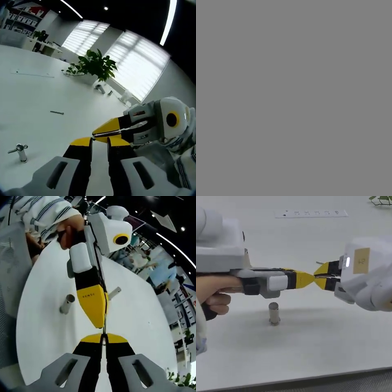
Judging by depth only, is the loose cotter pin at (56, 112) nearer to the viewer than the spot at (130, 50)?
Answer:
Yes
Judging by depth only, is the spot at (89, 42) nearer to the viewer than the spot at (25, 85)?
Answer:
No
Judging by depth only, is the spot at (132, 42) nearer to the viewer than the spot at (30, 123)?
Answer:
No
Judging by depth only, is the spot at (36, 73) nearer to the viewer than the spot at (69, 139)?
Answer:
No
